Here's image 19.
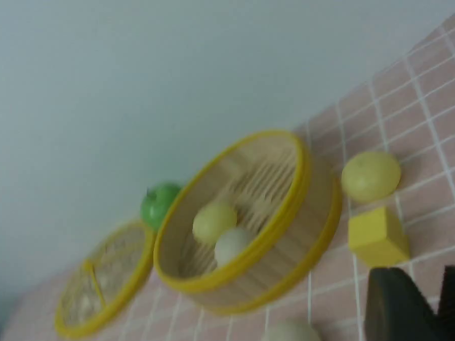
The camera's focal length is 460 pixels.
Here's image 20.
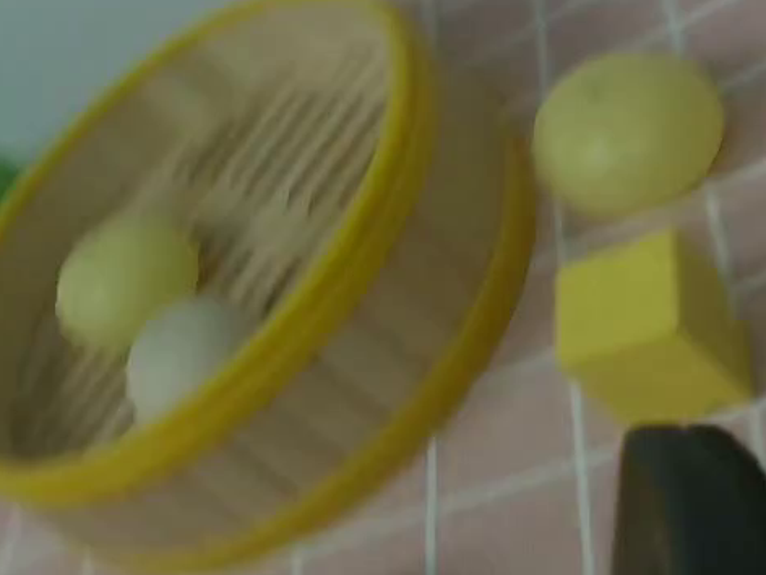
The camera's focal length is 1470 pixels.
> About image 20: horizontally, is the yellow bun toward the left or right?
Right
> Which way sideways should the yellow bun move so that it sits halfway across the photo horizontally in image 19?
Left
